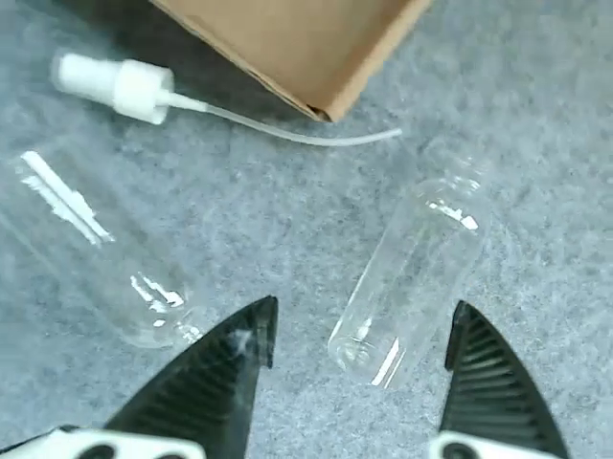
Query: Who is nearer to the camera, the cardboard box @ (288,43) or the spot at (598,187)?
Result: The cardboard box @ (288,43).
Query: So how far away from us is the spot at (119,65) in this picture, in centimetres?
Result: 16.9 cm.
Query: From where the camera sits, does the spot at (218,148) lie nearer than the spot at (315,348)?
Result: Yes.
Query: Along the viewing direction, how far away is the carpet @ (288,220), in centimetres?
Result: 20.6 cm.
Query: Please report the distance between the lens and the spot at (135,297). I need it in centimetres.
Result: 20.9 cm.
